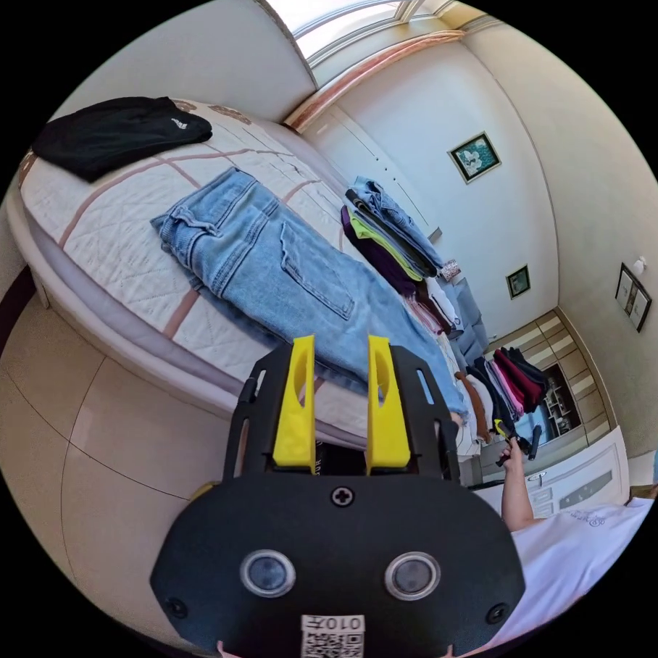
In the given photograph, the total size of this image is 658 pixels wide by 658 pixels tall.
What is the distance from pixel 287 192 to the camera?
50.1cm

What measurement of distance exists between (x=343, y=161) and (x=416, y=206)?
104.4 cm

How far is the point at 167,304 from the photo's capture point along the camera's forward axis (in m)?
0.182

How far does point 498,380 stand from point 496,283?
2981 mm

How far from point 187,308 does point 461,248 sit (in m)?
3.291

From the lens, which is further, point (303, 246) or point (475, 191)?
point (475, 191)

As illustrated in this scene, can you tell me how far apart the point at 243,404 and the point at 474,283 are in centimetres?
375.0

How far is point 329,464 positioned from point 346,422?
7.58 inches

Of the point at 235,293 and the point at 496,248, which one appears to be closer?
the point at 235,293

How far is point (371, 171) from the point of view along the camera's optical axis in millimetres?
1936

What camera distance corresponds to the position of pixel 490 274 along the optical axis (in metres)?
2.653

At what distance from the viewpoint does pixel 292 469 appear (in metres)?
0.059

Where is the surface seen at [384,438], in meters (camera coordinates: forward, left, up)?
(0.065, -0.020, -0.039)

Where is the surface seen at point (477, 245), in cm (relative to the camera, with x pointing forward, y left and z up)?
(238.0, -216.9, 126.6)

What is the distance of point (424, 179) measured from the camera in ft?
6.345

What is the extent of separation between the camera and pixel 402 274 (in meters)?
0.790

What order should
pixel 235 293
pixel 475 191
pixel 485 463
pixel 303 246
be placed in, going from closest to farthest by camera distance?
pixel 235 293, pixel 303 246, pixel 475 191, pixel 485 463

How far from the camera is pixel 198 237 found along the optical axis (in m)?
0.149

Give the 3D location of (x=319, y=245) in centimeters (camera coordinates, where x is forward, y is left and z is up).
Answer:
(38.0, 2.0, 16.3)

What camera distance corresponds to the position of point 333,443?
41.7 centimetres

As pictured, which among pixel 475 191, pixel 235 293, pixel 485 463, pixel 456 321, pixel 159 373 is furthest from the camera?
pixel 485 463

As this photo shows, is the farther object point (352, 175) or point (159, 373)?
point (352, 175)

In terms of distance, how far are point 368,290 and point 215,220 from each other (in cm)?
35.4
